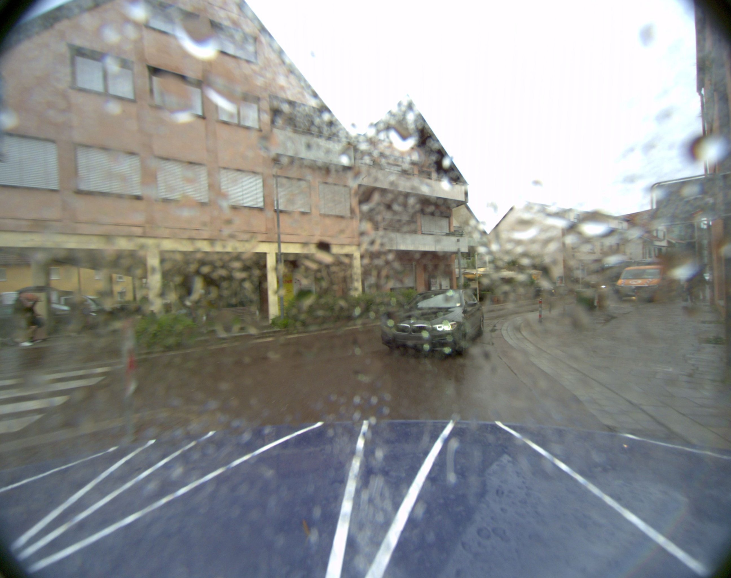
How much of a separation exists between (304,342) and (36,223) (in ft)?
28.8

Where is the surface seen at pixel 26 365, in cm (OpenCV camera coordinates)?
(-884, 190, 666)

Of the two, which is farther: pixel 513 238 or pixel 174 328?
pixel 513 238

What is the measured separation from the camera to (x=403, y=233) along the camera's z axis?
17.4 metres

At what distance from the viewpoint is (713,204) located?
11.9 ft

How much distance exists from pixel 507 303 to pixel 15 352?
2487 centimetres

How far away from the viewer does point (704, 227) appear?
367 centimetres

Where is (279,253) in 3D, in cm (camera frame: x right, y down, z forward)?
(-366, -163, 1081)

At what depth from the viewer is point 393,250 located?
49.0ft

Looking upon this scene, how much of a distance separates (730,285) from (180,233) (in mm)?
13321

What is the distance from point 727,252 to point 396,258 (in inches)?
541

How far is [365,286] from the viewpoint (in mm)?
15730

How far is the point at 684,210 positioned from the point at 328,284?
1391 cm

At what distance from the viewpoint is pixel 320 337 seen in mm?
10054

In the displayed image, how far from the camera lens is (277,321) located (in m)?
10.3

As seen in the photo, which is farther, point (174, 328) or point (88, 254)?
point (88, 254)

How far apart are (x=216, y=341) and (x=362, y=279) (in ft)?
29.0

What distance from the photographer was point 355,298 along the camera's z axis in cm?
1255

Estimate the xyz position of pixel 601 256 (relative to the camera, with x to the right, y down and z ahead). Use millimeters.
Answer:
(27400, -4109, 29976)

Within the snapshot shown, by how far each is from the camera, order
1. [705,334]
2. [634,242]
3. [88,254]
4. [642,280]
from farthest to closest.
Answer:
[634,242]
[642,280]
[88,254]
[705,334]

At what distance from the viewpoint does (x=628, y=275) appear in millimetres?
18223

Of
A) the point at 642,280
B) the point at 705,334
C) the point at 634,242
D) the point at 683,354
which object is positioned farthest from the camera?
the point at 634,242

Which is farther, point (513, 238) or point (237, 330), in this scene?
point (513, 238)
